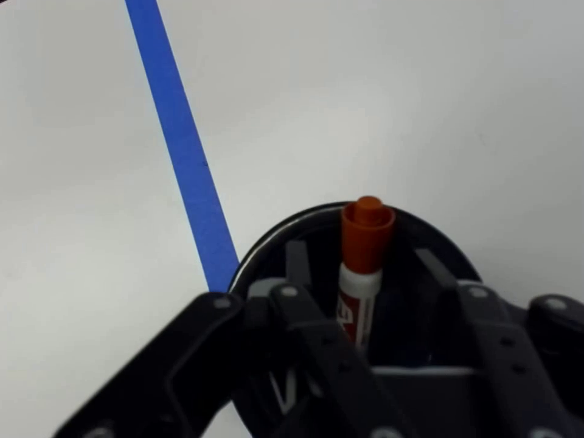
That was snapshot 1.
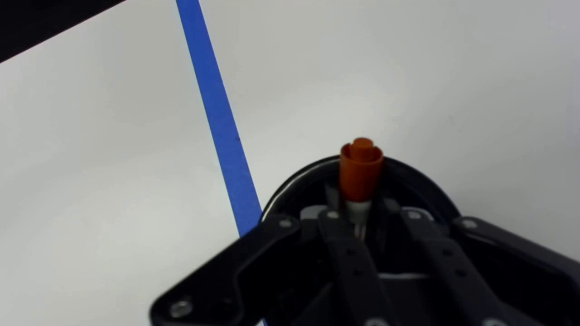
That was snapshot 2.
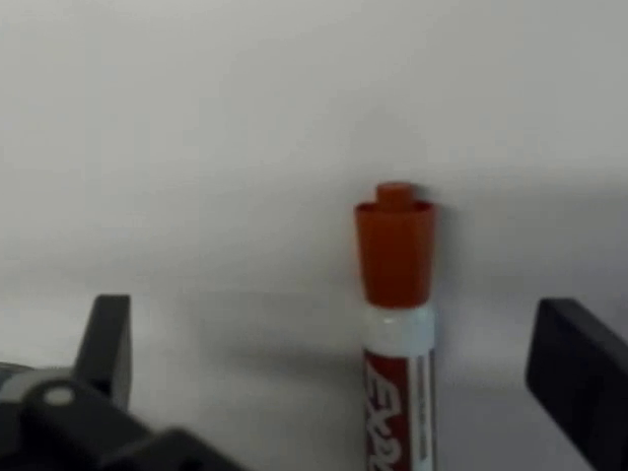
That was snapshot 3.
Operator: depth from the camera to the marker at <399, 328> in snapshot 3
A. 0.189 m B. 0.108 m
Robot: A. 0.189 m
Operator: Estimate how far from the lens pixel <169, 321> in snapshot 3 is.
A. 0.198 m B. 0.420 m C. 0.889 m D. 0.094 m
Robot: A. 0.198 m
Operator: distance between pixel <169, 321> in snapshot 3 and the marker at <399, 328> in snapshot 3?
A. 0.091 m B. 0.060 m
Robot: B. 0.060 m
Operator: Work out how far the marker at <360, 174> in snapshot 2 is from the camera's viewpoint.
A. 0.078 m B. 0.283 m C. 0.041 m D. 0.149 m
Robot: D. 0.149 m
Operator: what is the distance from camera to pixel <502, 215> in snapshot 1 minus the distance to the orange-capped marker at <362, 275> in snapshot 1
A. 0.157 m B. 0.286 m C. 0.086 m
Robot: C. 0.086 m
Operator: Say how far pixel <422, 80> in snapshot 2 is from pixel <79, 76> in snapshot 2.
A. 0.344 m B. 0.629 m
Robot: A. 0.344 m
